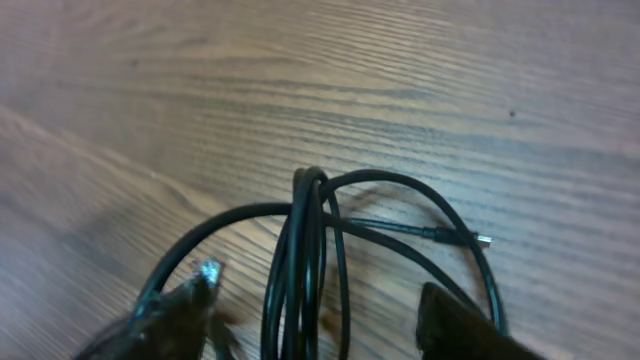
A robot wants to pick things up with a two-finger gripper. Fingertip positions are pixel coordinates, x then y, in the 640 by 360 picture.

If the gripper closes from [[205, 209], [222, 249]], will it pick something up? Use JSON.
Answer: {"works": true}

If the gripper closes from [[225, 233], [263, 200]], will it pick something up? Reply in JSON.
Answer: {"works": false, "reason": "slips"}

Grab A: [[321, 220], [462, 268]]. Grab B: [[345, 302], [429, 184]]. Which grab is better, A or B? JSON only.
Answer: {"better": "A", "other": "misses"}

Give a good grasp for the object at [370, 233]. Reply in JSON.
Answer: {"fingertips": [[327, 236], [450, 257]]}

